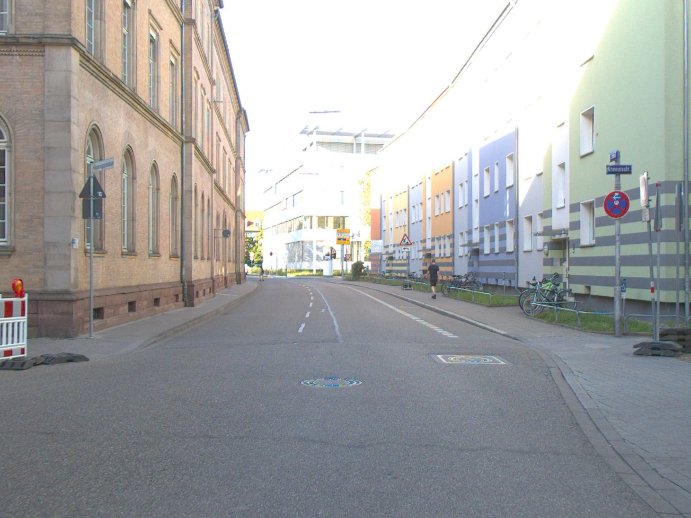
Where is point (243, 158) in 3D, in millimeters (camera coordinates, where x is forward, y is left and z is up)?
(69979, 9281, 8762)

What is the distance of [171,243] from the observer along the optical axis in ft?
87.5

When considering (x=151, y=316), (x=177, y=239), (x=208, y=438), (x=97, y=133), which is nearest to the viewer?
(x=208, y=438)

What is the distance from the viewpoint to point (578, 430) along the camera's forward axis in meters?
7.15

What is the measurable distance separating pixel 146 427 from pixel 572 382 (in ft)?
18.9

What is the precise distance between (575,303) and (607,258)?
1.69 metres

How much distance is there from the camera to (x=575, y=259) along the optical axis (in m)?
24.9

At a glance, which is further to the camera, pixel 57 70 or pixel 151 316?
pixel 151 316

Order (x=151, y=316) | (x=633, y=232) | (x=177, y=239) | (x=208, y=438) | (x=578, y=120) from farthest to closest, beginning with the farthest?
(x=177, y=239)
(x=578, y=120)
(x=151, y=316)
(x=633, y=232)
(x=208, y=438)

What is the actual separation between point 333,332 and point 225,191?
35085 mm

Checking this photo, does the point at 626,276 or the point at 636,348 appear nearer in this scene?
the point at 636,348

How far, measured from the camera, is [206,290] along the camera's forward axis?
112ft

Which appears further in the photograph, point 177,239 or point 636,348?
point 177,239

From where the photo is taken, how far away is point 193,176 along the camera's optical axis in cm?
2872

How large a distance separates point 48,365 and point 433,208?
42887 mm

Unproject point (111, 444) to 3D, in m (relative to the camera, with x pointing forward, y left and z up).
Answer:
(6.59, 2.00, -1.51)

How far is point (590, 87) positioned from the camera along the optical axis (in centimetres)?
2355

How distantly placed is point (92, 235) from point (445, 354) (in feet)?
25.8

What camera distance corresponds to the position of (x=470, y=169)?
42.4 metres

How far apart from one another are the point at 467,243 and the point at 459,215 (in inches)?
96.9

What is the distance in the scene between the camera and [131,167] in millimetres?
21582

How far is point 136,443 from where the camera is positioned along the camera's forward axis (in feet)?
21.5

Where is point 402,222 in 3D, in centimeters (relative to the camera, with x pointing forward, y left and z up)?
(6616, -494, 305)
